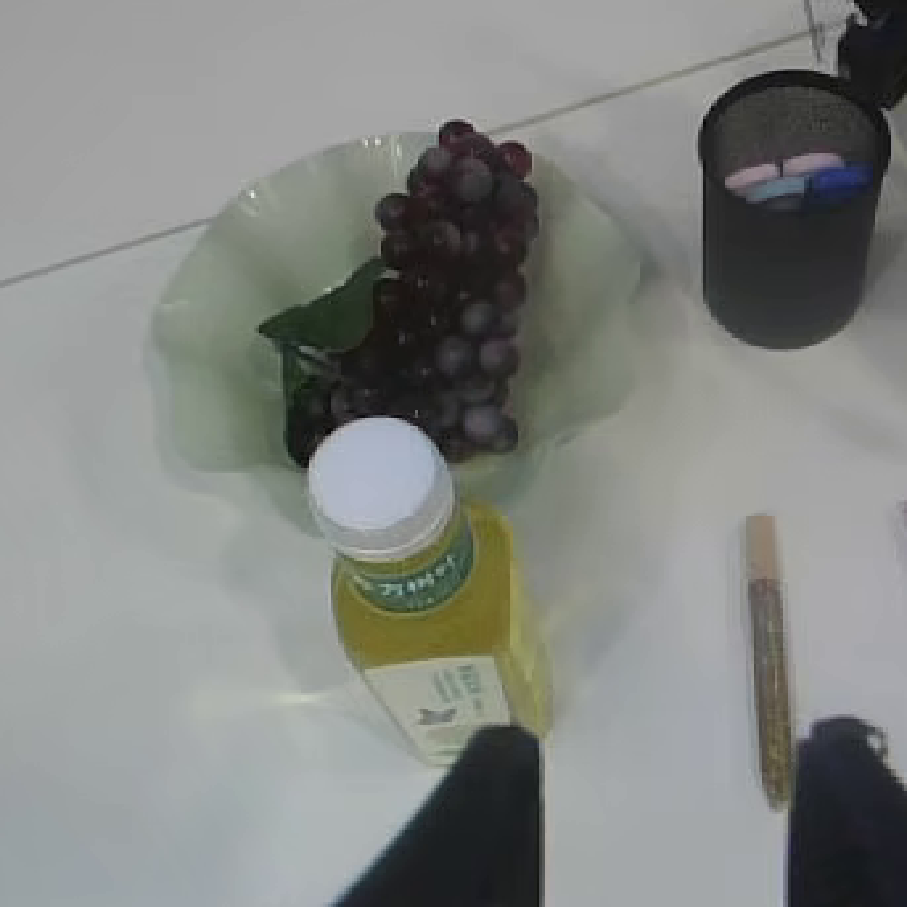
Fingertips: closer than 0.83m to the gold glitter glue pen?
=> Yes.
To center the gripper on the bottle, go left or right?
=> Left.
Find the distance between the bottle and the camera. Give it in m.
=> 0.414m.
